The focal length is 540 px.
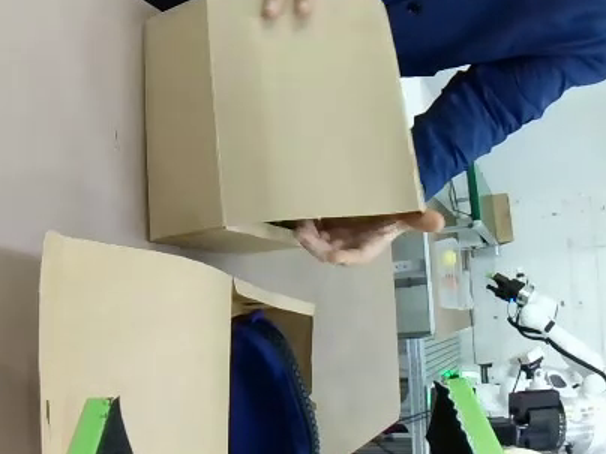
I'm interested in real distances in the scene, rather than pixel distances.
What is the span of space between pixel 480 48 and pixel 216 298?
1.546 feet

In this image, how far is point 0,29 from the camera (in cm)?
37.3

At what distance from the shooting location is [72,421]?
299 mm

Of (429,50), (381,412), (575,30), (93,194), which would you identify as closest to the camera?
(93,194)

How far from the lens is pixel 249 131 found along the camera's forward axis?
0.499 m

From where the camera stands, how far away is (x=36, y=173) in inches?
15.67

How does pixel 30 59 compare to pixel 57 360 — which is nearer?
pixel 57 360

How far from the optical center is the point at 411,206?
0.513 meters

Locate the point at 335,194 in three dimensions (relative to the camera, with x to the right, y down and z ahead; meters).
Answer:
(0.030, -0.031, 0.504)

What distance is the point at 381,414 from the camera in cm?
105.9

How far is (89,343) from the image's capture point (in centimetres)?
32.5

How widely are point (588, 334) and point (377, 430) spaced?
257.1 cm

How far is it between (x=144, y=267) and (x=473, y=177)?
6.416 feet

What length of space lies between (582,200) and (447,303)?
153.6 cm

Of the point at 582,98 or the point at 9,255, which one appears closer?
the point at 9,255

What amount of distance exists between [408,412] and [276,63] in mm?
1820

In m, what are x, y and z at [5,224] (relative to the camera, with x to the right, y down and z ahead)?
(-0.221, -0.005, 0.364)

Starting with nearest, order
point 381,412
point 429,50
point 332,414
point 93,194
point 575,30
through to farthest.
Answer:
point 93,194
point 575,30
point 429,50
point 332,414
point 381,412

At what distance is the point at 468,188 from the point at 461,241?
363mm

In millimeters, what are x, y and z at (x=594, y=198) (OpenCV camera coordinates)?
(1858, -204, 3127)

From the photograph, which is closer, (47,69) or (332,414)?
(47,69)

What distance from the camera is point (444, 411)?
0.412 feet

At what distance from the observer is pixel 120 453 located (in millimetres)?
118
